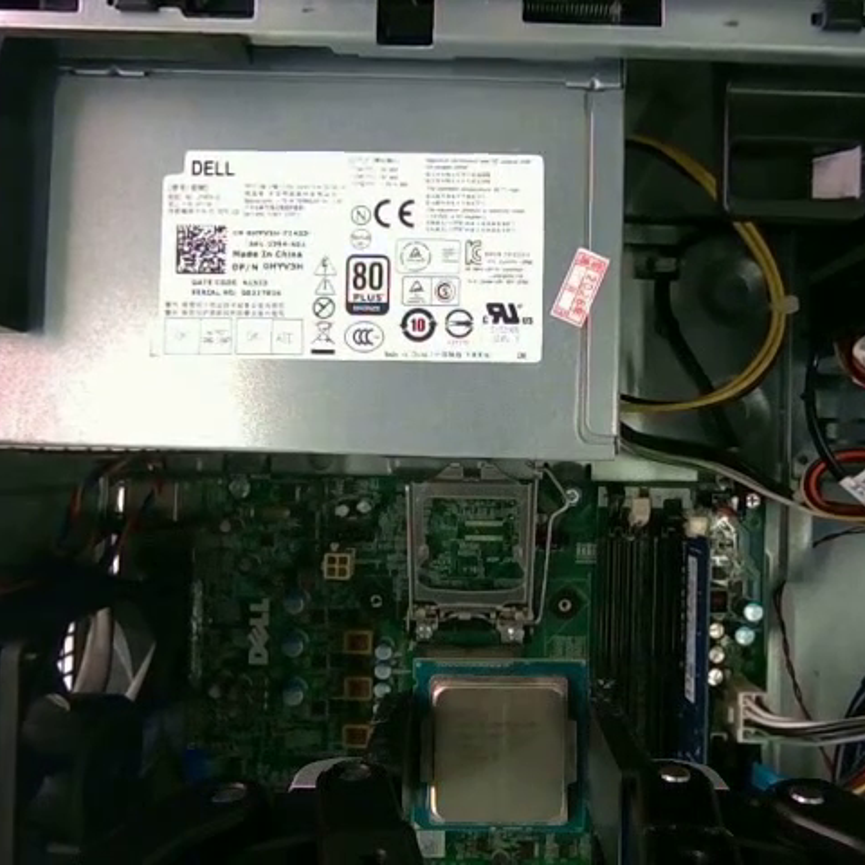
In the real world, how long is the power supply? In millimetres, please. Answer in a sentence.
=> The span of the power supply along its longest direction is 115 mm.
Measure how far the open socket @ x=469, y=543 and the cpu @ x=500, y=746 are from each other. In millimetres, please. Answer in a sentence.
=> The distance separating the open socket and the cpu is roughly 134 mm.
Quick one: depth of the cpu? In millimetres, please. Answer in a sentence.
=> The cpu is at a depth of 153 mm.
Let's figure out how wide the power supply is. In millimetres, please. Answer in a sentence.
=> To fit around the power supply, the fingers should spread 79 mm.
